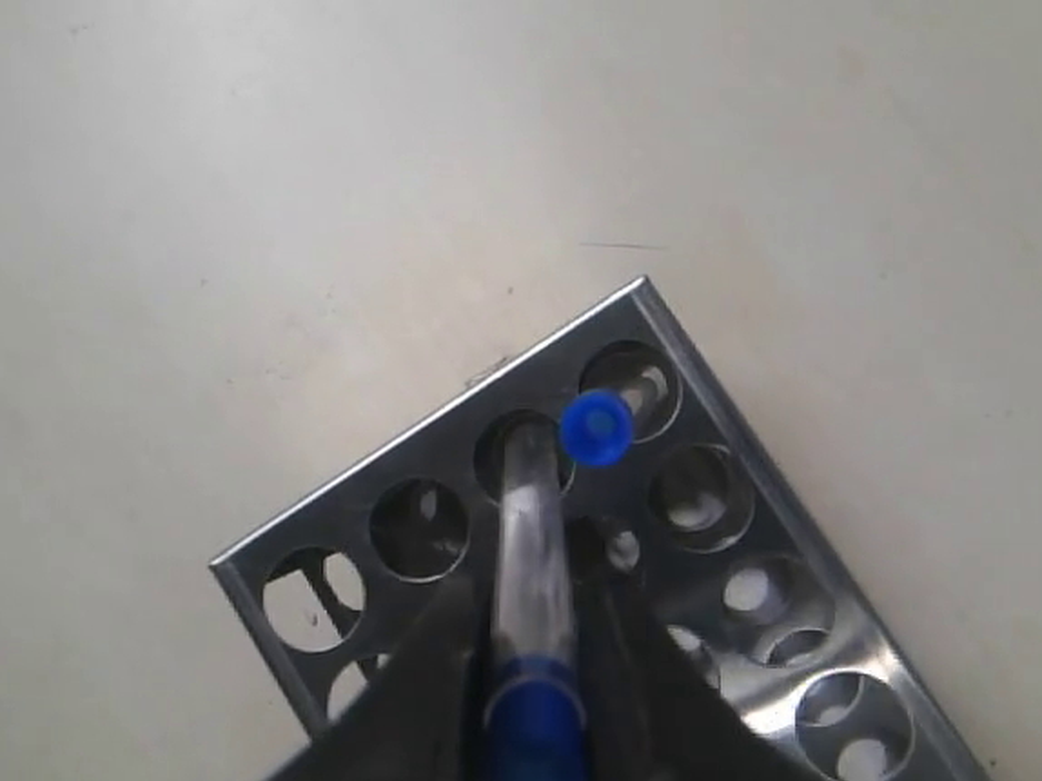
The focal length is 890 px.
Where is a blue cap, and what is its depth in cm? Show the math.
Position in the image: (599, 418)
Edge pixels: (597, 391), (597, 465)
Span in the image = 465 - 391 = 74 px
Real span ≈ 1.2 cm
Depth = focal length · real span / span in the image = 890 · 1.2 / 74 = 14.4 cm
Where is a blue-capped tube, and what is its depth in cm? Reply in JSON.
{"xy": [534, 716], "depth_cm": 9.2}
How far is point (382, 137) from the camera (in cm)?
27.8
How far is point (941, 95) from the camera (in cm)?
26.3
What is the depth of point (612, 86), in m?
0.272
